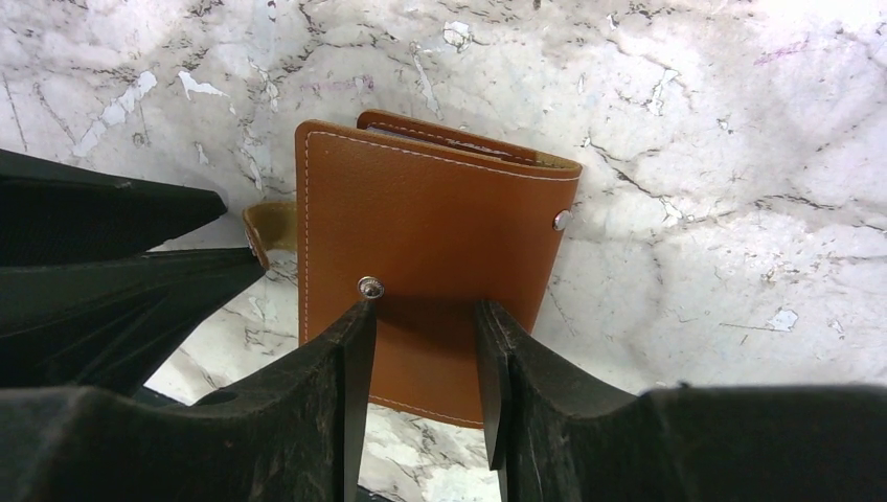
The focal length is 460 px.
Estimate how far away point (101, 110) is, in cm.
17.8
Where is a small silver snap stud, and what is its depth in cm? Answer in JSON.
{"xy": [370, 288], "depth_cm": 14.9}
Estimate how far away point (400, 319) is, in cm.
15.4
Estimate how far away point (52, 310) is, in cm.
10.9
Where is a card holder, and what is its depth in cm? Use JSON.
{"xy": [426, 209], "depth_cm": 13.3}
